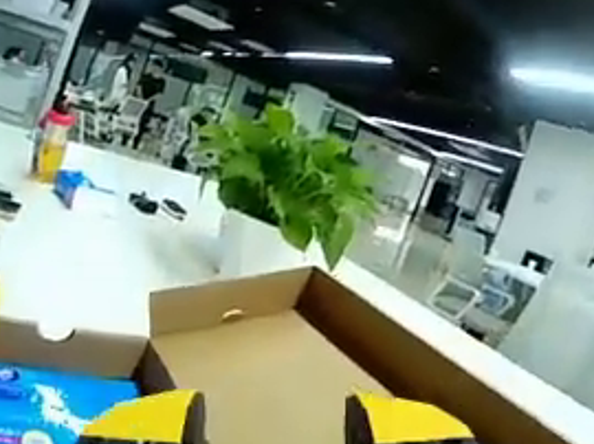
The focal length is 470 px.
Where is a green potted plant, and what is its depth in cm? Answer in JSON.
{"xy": [295, 190], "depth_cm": 77.1}
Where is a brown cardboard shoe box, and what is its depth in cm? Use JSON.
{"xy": [276, 348], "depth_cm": 35.4}
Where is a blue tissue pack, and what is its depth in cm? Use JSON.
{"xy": [27, 418], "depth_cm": 23.5}
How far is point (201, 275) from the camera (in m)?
0.805
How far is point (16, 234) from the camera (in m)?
0.657
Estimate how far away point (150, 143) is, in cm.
525.6
